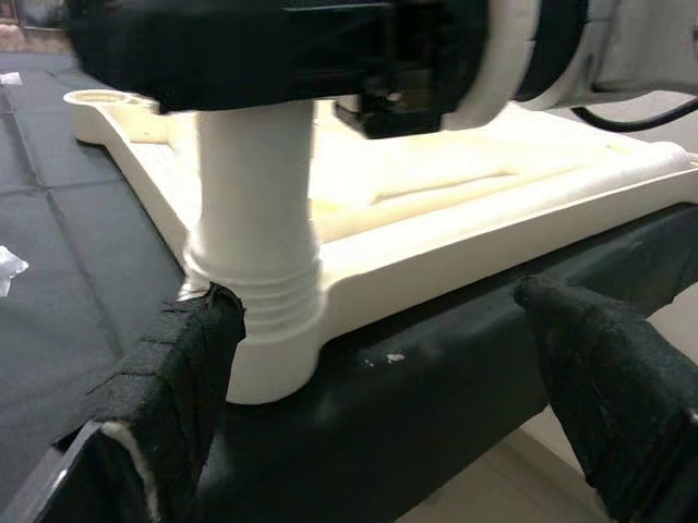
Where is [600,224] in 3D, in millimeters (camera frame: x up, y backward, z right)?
(21, -283, 161)

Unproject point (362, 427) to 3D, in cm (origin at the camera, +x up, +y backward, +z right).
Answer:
(-6.9, -18.0, 0.6)

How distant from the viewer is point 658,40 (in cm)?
15.6

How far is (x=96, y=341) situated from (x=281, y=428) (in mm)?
96

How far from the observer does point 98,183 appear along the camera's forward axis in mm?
340

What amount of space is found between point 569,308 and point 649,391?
0.024 meters

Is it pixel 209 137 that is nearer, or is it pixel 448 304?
pixel 209 137

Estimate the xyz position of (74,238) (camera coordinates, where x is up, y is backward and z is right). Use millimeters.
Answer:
(12, -269, -166)

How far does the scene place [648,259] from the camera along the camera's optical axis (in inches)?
12.12

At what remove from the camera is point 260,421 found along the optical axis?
0.543 feet

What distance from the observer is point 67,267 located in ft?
0.794

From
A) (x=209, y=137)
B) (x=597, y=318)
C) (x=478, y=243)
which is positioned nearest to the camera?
(x=597, y=318)

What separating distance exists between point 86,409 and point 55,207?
11.63 inches

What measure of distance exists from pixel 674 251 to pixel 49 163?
49.6 centimetres

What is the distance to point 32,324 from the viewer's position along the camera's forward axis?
20.2cm

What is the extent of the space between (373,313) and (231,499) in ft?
0.307

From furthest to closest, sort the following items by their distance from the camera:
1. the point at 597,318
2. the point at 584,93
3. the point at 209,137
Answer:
the point at 584,93 > the point at 209,137 > the point at 597,318

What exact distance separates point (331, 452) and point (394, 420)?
0.033m

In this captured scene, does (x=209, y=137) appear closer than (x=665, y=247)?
Yes

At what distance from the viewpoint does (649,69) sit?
160 millimetres

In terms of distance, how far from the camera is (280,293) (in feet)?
0.484

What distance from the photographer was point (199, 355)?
77 millimetres

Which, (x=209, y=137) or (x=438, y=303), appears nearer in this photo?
(x=209, y=137)
